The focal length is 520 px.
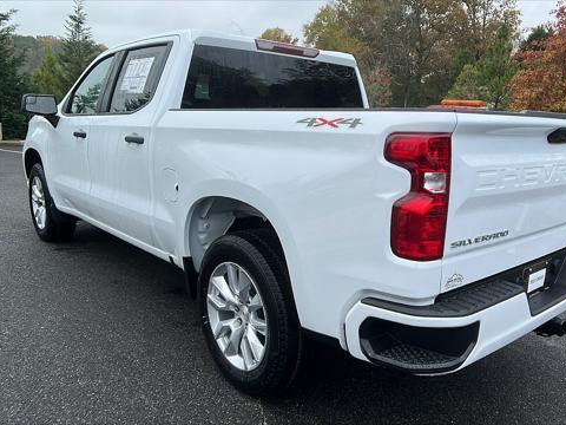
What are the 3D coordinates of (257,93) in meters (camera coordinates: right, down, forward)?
(-0.18, -0.85, 3.72)

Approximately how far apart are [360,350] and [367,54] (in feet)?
146

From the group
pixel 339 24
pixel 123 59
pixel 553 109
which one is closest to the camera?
pixel 123 59

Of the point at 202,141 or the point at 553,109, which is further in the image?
the point at 553,109

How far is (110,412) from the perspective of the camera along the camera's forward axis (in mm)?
2615

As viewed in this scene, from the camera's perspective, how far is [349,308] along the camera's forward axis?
2081 millimetres

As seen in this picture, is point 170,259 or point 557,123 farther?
point 170,259

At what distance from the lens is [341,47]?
126ft

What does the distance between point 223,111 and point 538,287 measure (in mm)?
1855

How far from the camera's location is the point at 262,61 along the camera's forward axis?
147 inches

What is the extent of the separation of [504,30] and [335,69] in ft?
91.4

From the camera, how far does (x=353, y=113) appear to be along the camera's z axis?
6.73 ft

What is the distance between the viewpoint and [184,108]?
3364 mm

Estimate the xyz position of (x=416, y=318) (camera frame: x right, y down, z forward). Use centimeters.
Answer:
(49, 39, 187)

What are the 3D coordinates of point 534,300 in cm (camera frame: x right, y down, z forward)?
(123, 43, 245)

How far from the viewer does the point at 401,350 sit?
204cm

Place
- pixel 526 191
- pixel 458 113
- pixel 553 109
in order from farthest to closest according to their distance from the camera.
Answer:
pixel 553 109 → pixel 526 191 → pixel 458 113

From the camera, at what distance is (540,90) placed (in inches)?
658

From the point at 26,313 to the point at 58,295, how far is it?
0.35 metres

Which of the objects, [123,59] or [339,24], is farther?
[339,24]

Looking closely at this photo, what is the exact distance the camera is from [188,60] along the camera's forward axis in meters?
3.38

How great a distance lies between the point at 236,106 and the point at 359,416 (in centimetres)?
218

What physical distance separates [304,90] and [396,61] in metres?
46.0
